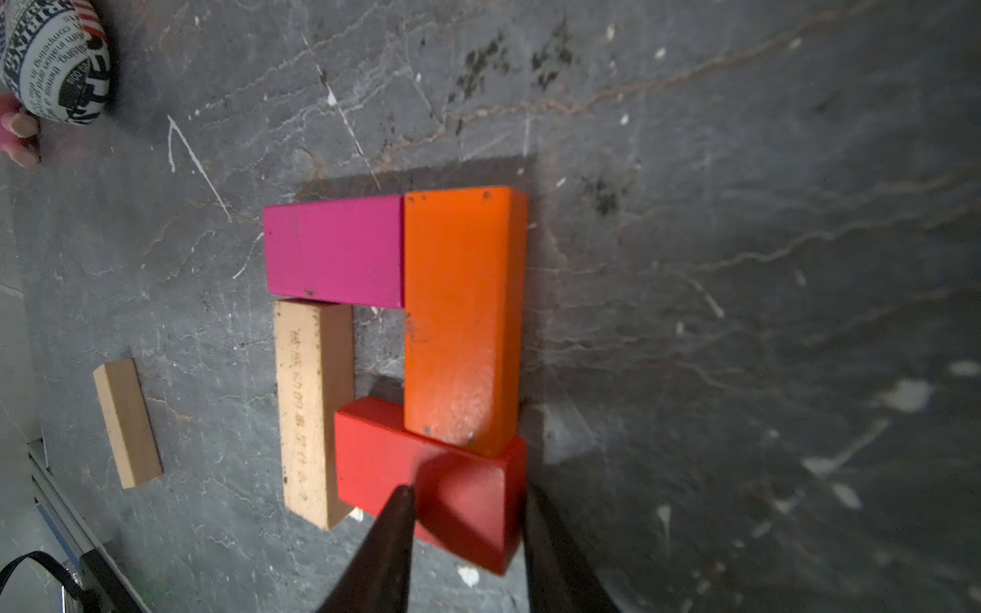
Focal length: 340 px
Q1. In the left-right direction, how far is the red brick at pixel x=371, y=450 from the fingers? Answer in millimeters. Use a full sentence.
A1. The side offset from the fingertips to the red brick at pixel x=371, y=450 works out to 31 mm to the left.

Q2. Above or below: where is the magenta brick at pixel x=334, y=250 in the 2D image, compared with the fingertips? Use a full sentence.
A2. The magenta brick at pixel x=334, y=250 appears above the fingertips in the 2D image.

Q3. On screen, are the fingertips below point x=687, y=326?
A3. Yes.

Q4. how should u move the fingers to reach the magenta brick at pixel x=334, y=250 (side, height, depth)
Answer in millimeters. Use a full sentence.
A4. Relative to the gripper's fingertips, the magenta brick at pixel x=334, y=250 is positioned 42 mm to the left, 57 mm up and 35 mm forward.

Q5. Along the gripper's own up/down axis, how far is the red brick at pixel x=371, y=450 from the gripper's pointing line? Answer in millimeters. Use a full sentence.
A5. In the wrist camera image, the vertical offset of the red brick at pixel x=371, y=450 from the gripper's pointing line is 6 mm up.

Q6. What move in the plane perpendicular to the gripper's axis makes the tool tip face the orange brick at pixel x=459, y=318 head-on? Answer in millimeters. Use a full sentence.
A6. The gripper is lined up with the orange brick at pixel x=459, y=318 once it moves 4 mm to the left and 48 mm up.

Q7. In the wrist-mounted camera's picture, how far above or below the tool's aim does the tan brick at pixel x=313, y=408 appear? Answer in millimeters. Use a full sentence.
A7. In the wrist camera image, the vertical offset of the tan brick at pixel x=313, y=408 from the gripper's pointing line is 8 mm up.

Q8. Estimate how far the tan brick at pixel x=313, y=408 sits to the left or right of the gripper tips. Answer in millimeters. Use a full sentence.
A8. The left/right gap between the gripper fingers and the tan brick at pixel x=313, y=408 measures 54 mm to the left.

